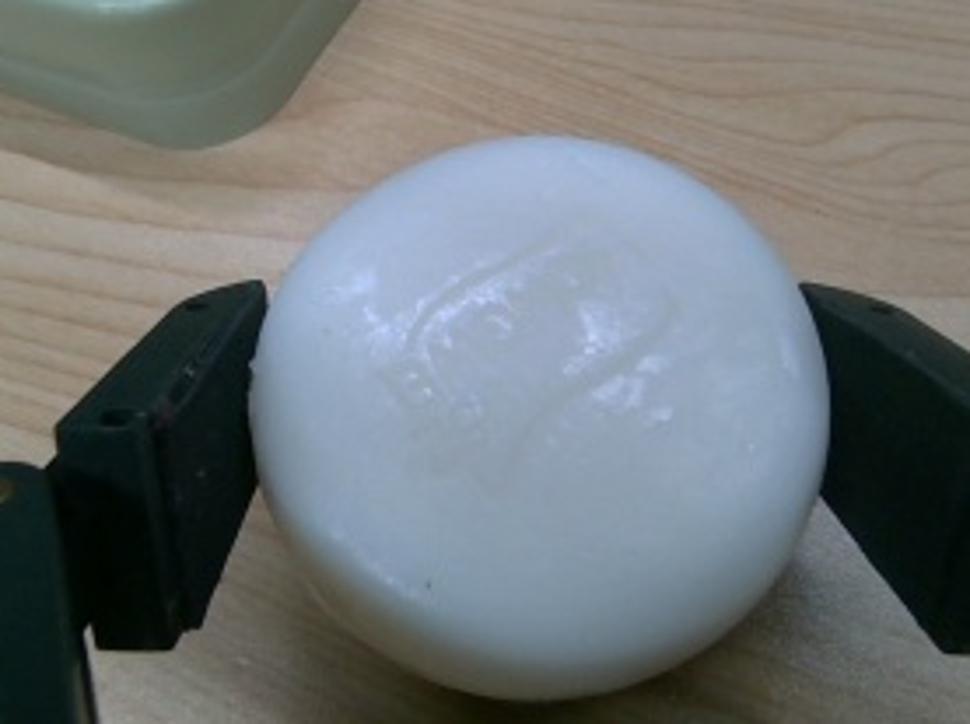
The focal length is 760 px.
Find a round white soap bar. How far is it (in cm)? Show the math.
Position in the image: (541, 396)
Edge pixels: (295, 547), (793, 282)
Size in pixels = sqrt((793 - 295)^2 + (547 - 282)^2) = 564 px
True size: about 5.5 cm
Distance from the camera = focal length * true size / size in pixels = 760 * 5.5 / 564 = 7.4 cm
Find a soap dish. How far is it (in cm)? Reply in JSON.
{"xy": [141, 5], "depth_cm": 12.8}
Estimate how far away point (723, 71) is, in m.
0.153
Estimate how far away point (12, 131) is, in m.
0.160
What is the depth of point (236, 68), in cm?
14.4
